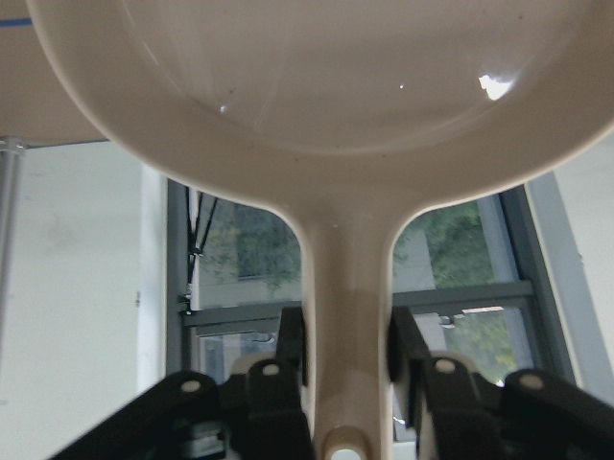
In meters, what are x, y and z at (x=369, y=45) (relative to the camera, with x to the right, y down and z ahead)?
(0.023, -0.071, 0.171)

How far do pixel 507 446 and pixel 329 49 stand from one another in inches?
5.68

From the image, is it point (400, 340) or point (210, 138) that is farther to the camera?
point (210, 138)

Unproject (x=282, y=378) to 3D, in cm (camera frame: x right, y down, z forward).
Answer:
(-0.6, 3.3, 9.9)

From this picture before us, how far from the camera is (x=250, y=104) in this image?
7.00 inches

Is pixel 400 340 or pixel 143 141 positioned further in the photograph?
pixel 143 141

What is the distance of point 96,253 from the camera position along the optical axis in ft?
3.258

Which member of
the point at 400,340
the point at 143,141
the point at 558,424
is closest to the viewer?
the point at 558,424

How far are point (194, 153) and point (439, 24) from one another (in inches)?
4.10

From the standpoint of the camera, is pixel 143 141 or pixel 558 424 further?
pixel 143 141

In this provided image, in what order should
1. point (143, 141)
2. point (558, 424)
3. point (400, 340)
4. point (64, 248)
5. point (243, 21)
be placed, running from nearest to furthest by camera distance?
point (558, 424) → point (400, 340) → point (143, 141) → point (243, 21) → point (64, 248)

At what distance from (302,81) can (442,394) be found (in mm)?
128

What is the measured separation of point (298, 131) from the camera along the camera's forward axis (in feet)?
0.584

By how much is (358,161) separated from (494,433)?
0.358ft

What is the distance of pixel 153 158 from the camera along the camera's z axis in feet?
0.477

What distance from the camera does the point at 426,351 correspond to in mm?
118

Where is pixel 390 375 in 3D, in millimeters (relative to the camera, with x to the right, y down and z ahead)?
(25, 45, 138)

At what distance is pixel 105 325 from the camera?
0.966 meters

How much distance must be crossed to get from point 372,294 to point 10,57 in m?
0.572

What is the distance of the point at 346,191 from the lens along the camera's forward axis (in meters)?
0.147

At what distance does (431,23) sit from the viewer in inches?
6.62

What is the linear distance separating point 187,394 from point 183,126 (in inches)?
4.10

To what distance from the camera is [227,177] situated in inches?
5.98
